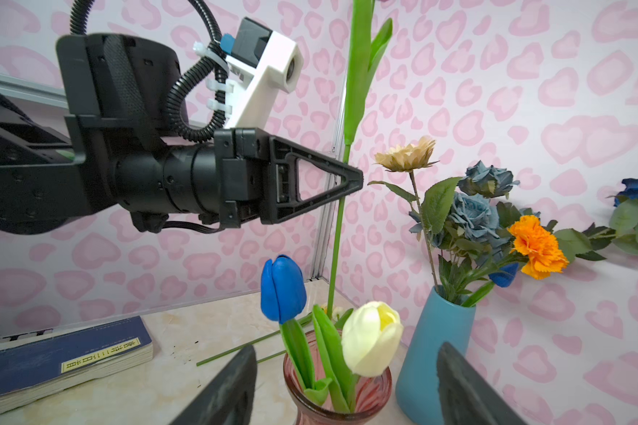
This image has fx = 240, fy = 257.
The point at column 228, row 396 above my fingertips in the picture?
Nope.

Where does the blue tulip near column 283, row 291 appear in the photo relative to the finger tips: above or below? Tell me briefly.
In the photo, the blue tulip near column 283, row 291 is above the finger tips.

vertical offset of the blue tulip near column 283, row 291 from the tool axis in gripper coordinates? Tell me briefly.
It's 1.0 inches down.

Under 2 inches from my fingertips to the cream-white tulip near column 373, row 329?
yep

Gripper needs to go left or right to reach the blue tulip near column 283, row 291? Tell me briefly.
Left!

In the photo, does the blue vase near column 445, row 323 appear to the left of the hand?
nope

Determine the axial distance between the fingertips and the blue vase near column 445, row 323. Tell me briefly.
8.3 inches forward.

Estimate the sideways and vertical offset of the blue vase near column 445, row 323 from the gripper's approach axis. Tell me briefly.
The gripper should go 6.3 inches right and 8.9 inches down.

